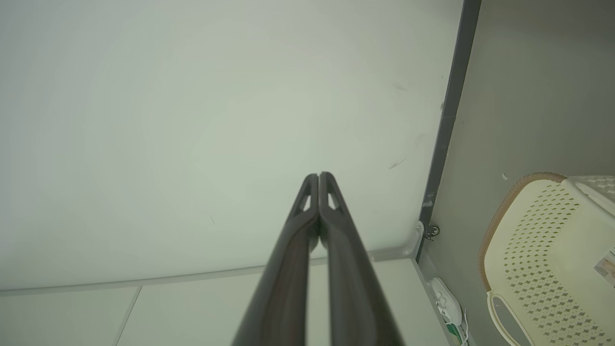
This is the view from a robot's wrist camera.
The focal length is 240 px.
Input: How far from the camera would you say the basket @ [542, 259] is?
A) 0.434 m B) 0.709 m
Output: A)
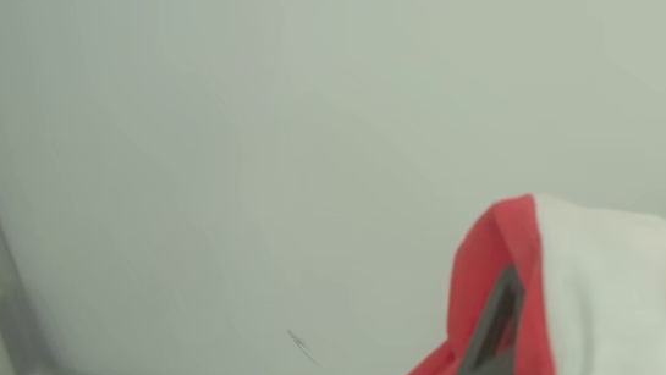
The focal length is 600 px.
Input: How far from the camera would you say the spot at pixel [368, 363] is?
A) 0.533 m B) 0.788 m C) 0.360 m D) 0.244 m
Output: B)
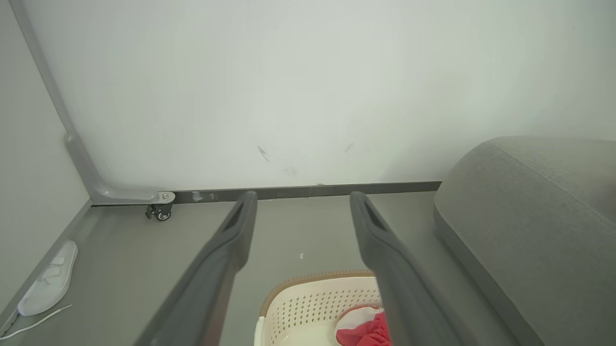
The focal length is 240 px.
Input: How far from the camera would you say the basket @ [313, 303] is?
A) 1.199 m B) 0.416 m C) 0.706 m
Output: B)
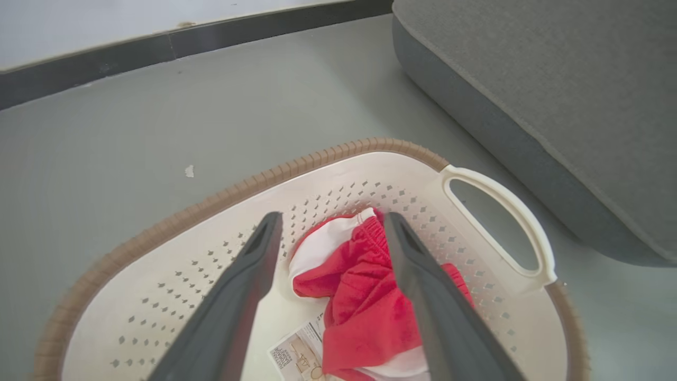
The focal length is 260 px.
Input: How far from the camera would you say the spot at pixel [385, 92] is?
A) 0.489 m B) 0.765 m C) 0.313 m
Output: A)
